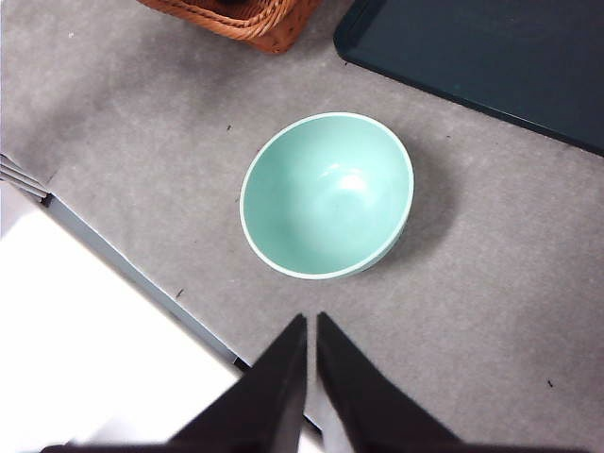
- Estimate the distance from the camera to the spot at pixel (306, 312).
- About 12.4 inches.
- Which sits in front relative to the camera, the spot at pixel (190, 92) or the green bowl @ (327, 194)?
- That would be the green bowl @ (327, 194).
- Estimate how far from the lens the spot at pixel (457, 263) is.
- That's 11.5 inches.
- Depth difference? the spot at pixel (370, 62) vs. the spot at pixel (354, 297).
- Approximately 2.2 inches.
